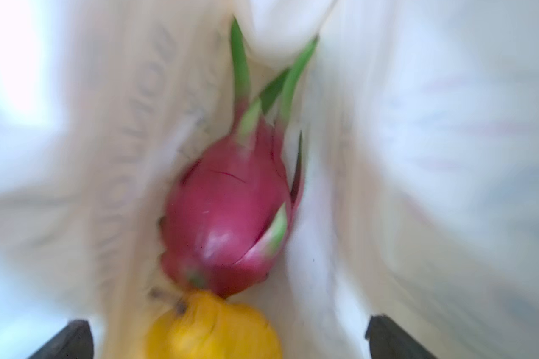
distance, fingertips to the pink dragon fruit located at <232, 202> = 8 centimeters
distance, fingertips to the yellow fruit located at <212, 342> = 5 centimeters
